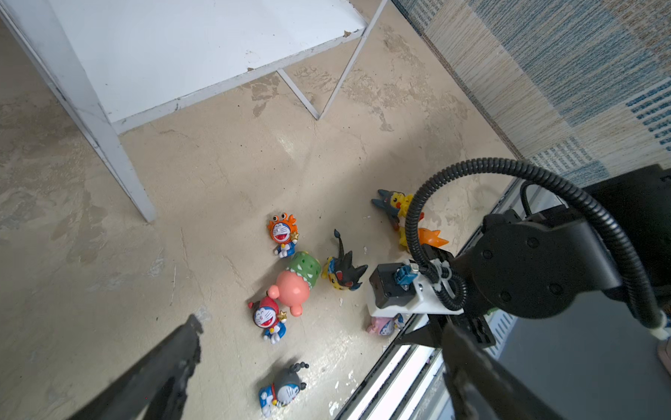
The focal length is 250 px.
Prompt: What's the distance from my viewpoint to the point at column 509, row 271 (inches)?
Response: Roughly 7.1 in.

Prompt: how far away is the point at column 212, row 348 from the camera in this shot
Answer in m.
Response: Somewhere near 0.267 m.

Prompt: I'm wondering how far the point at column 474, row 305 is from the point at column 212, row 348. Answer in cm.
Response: That's roughly 27.3 cm.

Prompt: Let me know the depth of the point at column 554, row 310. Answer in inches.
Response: I'd say 6.6 in.

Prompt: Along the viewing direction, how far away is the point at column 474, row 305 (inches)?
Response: Close to 10.3 in.

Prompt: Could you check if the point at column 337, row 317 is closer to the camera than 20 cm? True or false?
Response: False.

